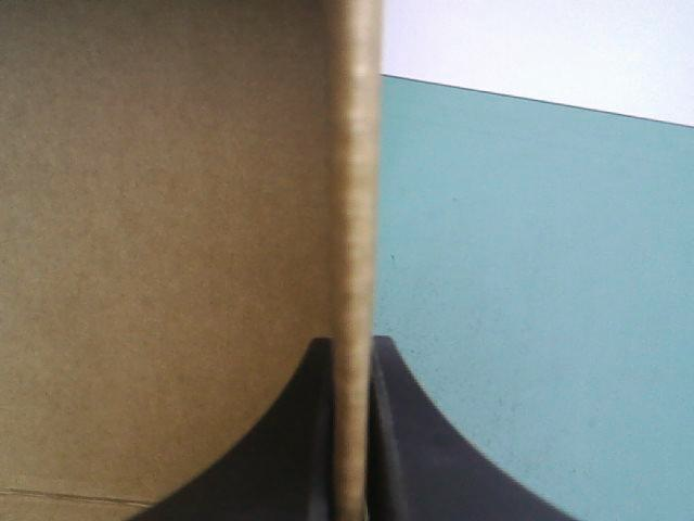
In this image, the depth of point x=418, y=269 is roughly 50.0 centimetres.
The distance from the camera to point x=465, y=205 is 52.9 centimetres.
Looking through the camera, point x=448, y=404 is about 44.4 centimetres away.
